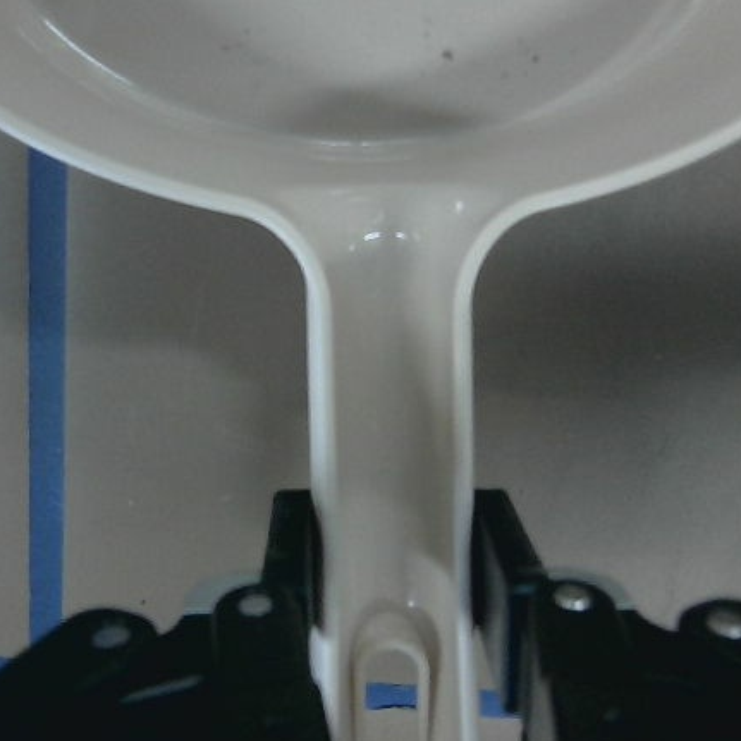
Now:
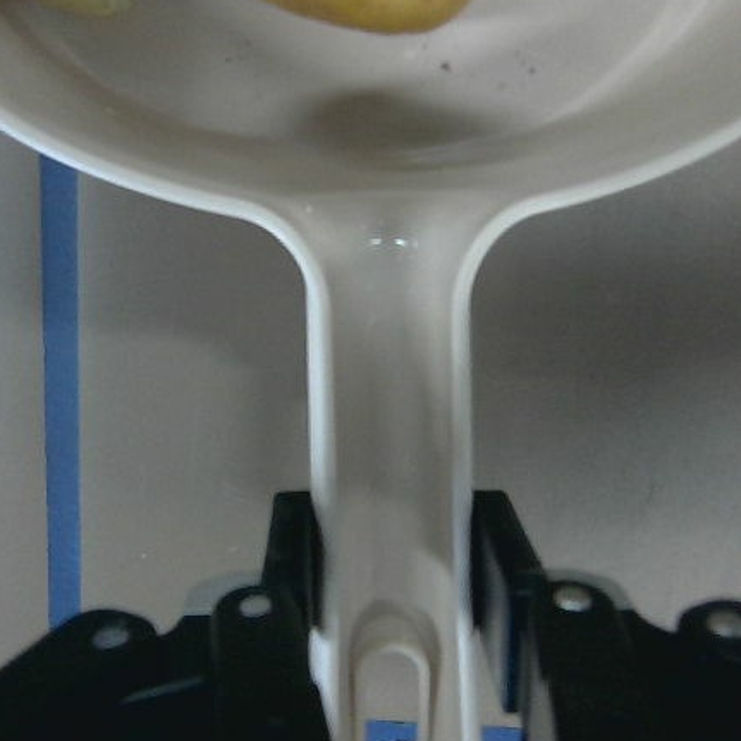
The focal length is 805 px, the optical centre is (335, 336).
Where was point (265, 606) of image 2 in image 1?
on the gripper
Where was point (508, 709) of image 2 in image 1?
on the gripper
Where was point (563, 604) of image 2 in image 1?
on the gripper
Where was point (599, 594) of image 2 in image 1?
on the gripper
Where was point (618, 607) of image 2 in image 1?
on the gripper
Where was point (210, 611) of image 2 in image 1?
on the gripper
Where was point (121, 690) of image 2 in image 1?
on the gripper
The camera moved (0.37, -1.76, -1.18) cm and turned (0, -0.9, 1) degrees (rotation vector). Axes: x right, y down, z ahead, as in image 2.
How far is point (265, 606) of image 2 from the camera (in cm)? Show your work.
Match in image 1: it moves with the camera, so can't triangulate
Estimated depth ≈ 10.9 cm
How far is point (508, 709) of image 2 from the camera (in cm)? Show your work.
Match in image 1: it moves with the camera, so can't triangulate
Estimated depth ≈ 12.3 cm
